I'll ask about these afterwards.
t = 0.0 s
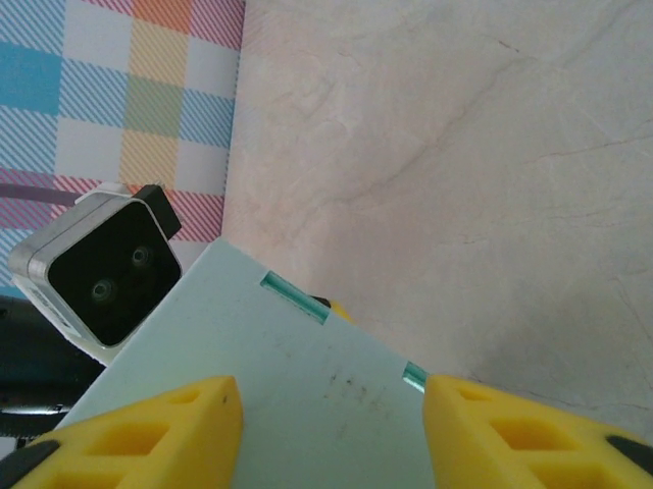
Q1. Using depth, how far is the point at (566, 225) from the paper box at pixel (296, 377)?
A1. roughly 15.8 cm

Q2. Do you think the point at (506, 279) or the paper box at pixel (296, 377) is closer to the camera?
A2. The paper box at pixel (296, 377) sits closer.

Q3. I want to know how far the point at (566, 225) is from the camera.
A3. 19.2 cm, roughly.

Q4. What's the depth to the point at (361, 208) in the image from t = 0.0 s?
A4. That's 33.8 cm.

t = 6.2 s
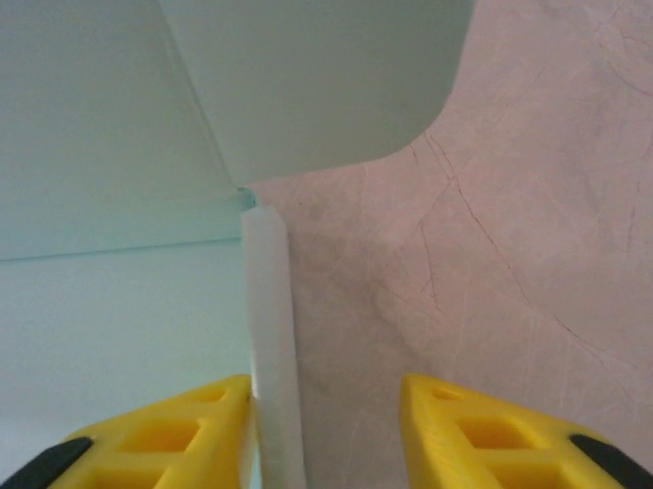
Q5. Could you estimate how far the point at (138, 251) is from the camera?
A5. It's roughly 12.5 cm from the lens.

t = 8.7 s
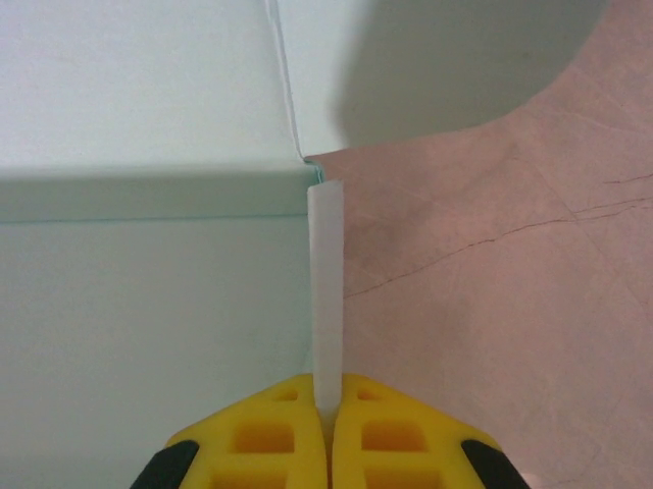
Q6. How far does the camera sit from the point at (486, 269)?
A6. About 11.4 cm from the camera.

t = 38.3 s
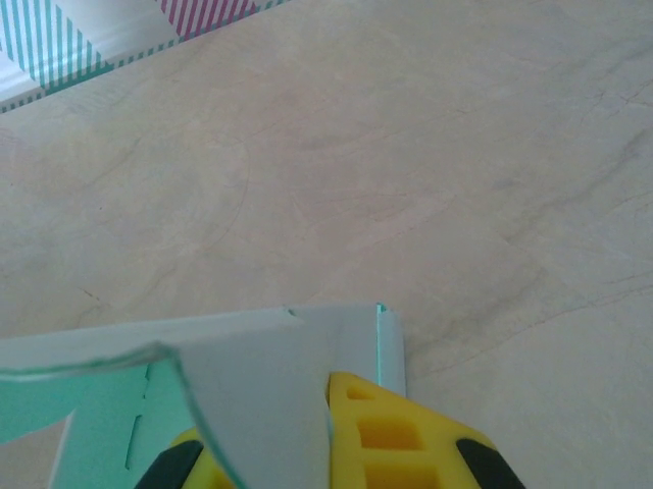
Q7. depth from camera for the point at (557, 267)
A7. 19.2 cm.

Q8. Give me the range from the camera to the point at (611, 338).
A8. It's 17.2 cm away.

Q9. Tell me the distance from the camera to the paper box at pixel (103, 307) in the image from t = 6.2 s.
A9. I'd say 12.4 cm.

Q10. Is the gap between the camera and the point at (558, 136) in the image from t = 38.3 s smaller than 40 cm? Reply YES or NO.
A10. YES.

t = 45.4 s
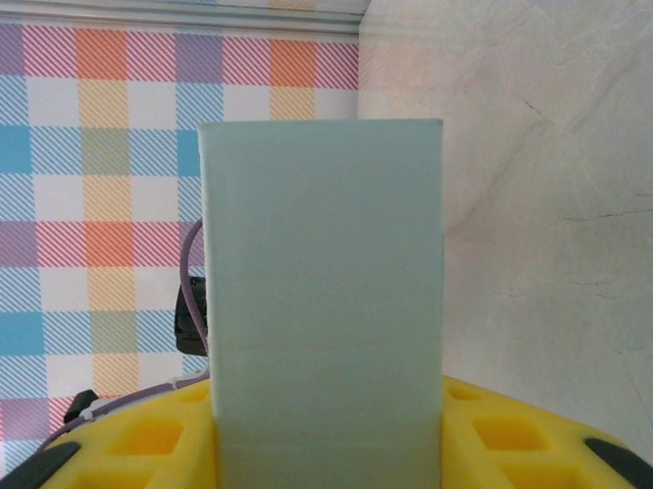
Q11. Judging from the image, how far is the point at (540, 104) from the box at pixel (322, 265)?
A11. Best guess: 21.7 cm.

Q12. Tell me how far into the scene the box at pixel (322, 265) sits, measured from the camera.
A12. About 6.8 cm.

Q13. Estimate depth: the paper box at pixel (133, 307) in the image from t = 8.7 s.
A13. Roughly 12.4 cm from the viewpoint.

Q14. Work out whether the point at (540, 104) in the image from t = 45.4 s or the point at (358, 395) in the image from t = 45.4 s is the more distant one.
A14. The point at (540, 104) in the image from t = 45.4 s, it's more distant.

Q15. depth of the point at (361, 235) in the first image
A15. It's 33.5 cm away.

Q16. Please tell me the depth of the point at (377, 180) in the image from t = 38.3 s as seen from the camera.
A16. The point at (377, 180) in the image from t = 38.3 s sits about 24.6 cm away.

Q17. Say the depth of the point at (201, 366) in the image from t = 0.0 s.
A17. Its depth is about 9.9 cm.

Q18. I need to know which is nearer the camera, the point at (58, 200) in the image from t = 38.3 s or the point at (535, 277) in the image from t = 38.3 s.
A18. The point at (535, 277) in the image from t = 38.3 s is the nearer one.

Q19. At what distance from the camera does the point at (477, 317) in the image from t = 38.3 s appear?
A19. I'd estimate 19.2 cm.

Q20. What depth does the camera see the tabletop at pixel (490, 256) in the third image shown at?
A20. The tabletop at pixel (490, 256) in the third image shown sits about 11.3 cm away.

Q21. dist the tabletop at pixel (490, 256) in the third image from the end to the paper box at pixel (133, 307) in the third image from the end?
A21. That's roughly 10.8 cm.

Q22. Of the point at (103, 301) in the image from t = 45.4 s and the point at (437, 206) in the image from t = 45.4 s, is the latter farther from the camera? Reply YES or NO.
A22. NO.

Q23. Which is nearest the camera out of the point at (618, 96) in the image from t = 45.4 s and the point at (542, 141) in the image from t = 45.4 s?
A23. The point at (618, 96) in the image from t = 45.4 s is nearer the lens.

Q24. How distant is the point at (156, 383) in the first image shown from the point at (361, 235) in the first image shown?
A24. Best guess: 25.5 cm.

